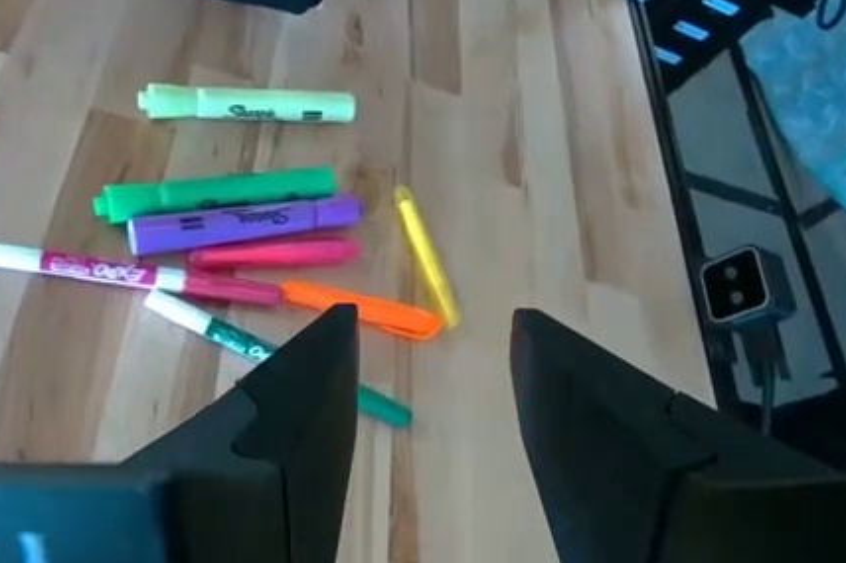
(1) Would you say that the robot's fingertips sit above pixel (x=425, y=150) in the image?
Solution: No.
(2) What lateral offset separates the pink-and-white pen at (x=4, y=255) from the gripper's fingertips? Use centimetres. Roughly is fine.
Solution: Looks like 18 centimetres to the left.
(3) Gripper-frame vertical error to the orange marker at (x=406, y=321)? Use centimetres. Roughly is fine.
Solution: Move the gripper 10 centimetres down.
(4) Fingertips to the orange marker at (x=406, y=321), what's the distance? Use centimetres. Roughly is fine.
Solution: Estimated at 23 centimetres.
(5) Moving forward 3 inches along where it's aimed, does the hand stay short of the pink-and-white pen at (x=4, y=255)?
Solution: Yes.
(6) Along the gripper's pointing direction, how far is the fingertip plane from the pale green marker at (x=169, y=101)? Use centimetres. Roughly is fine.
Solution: Close to 24 centimetres.
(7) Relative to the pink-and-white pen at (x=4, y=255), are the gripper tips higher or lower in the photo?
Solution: In the photo, the gripper tips appear lower than the pink-and-white pen at (x=4, y=255).
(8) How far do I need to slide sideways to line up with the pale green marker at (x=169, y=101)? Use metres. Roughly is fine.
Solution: 0.13 metres to the left, more or less.
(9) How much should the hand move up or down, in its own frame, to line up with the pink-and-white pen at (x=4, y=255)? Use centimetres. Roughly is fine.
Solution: It's 5 centimetres down.
